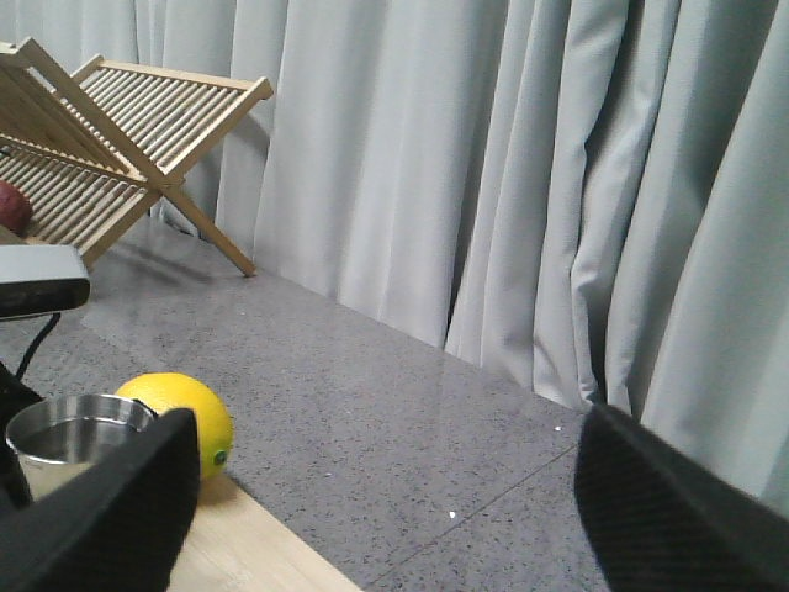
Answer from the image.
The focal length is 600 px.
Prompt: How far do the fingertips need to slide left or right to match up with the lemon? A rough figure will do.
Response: left: 14 centimetres

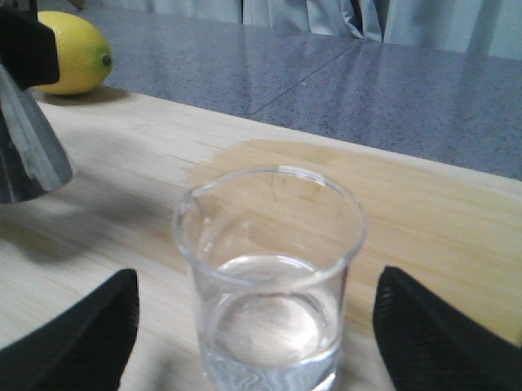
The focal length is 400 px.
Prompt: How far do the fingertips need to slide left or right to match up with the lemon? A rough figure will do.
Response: left: 13 centimetres

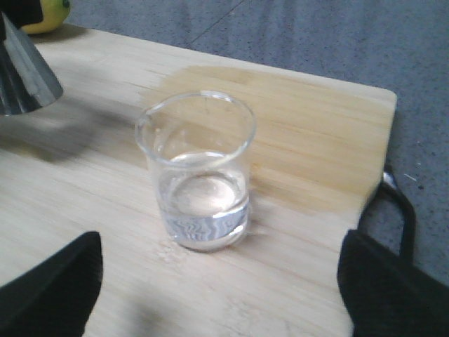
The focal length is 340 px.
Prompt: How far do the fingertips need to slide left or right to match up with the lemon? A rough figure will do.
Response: left: 17 centimetres

